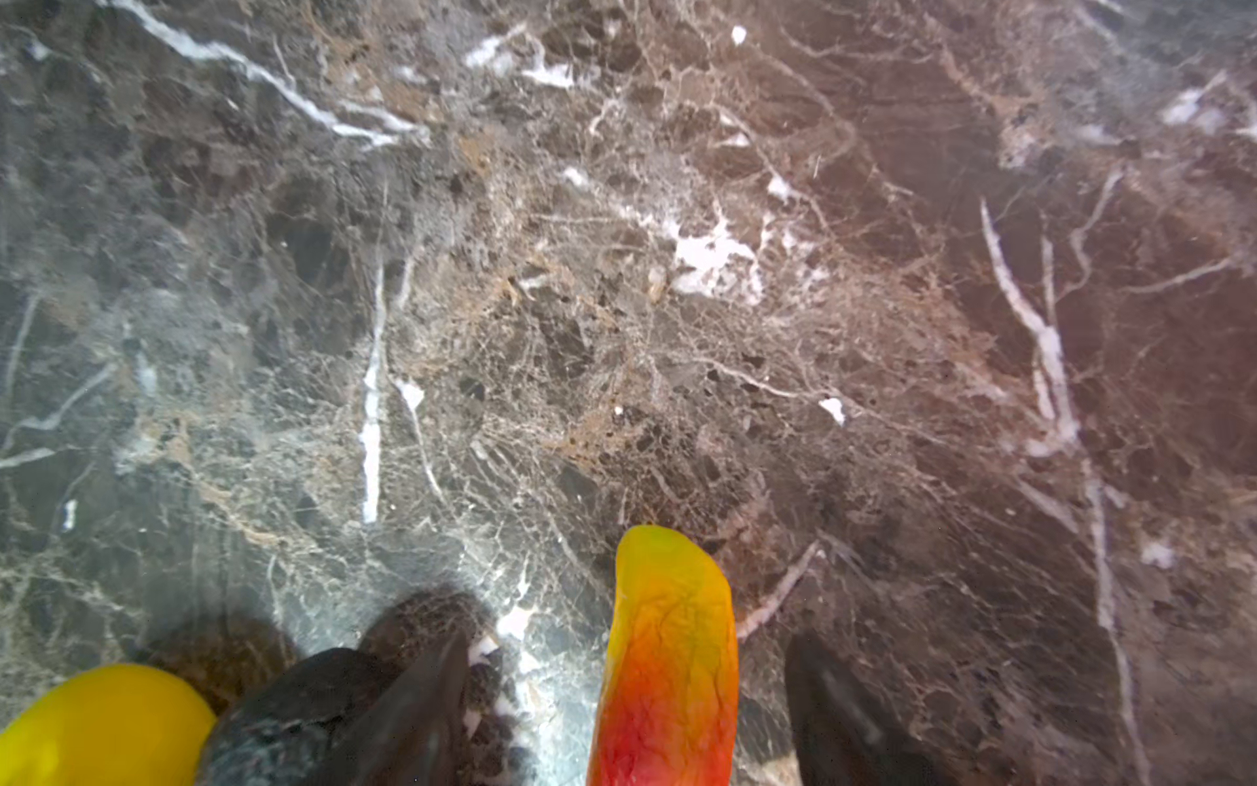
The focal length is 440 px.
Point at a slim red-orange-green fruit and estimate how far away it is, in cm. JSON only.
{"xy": [665, 729], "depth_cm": 9.4}
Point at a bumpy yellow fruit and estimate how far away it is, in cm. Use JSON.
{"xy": [120, 724], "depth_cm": 11.6}
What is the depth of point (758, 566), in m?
0.14
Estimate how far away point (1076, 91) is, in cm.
15.2
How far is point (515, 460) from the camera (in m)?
0.14
